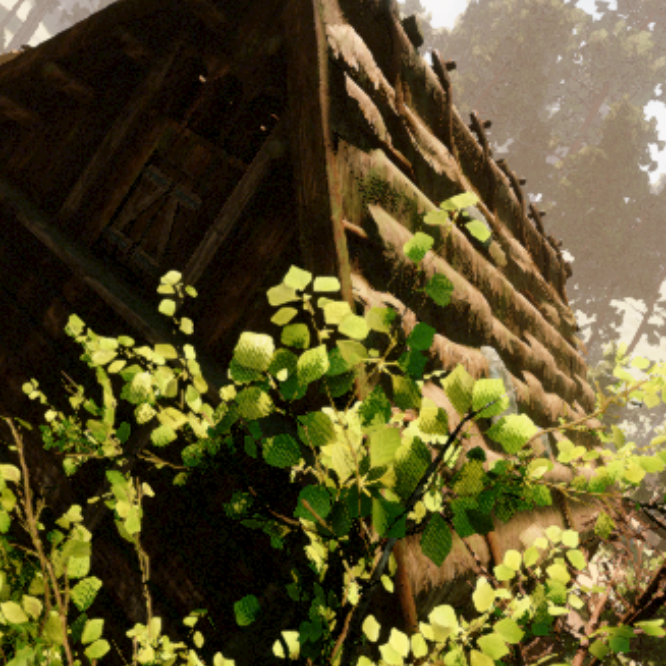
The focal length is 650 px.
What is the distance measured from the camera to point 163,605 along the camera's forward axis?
5282mm

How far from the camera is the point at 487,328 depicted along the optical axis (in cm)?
771

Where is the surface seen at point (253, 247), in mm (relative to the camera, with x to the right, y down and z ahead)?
(-705, -808, 6057)

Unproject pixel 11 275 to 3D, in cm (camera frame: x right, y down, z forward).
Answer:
(-335, -63, 719)

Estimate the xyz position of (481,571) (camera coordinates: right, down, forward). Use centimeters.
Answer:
(94, 146, 408)

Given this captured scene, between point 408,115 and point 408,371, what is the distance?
17.8 feet

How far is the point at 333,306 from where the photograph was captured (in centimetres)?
214

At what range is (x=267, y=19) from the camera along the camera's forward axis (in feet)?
21.7

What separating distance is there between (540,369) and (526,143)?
185 feet

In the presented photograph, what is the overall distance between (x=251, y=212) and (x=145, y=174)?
1.62 m

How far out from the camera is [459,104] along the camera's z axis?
61.4 meters

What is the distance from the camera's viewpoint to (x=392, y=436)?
2014 millimetres

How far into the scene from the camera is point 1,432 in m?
6.70

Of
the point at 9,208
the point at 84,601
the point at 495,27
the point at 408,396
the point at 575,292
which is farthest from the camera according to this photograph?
the point at 495,27

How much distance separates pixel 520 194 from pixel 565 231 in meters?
50.3

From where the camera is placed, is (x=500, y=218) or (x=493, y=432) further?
(x=500, y=218)

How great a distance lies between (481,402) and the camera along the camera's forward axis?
184cm

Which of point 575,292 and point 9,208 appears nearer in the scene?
point 9,208

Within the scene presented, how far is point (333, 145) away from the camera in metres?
5.27

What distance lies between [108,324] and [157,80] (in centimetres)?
279

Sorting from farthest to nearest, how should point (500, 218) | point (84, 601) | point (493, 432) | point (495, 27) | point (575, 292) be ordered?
point (495, 27), point (575, 292), point (500, 218), point (84, 601), point (493, 432)

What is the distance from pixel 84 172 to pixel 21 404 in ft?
8.39

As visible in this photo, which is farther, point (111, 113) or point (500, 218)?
point (500, 218)
